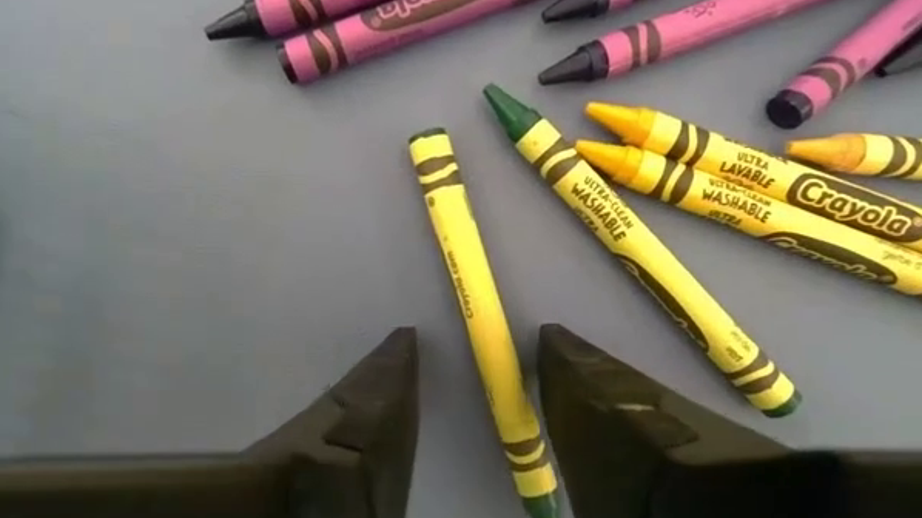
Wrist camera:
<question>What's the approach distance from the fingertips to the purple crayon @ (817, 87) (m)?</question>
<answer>Around 0.013 m to go.</answer>
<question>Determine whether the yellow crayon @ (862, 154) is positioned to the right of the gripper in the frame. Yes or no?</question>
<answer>Yes.</answer>
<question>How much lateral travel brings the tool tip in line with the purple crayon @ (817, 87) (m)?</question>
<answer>0.070 m right to line up with the purple crayon @ (817, 87).</answer>
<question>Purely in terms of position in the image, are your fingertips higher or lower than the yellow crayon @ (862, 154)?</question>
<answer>The fingertips are lower in the image.</answer>
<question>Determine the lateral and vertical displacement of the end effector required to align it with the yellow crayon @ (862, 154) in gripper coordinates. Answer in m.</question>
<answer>In the gripper's own frame, pointing the fingers straight at the yellow crayon @ (862, 154) calls for a shift of 0.080 m right and 0.042 m up.</answer>
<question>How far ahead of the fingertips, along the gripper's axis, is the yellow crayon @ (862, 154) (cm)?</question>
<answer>0.9 cm in the pointing direction.</answer>
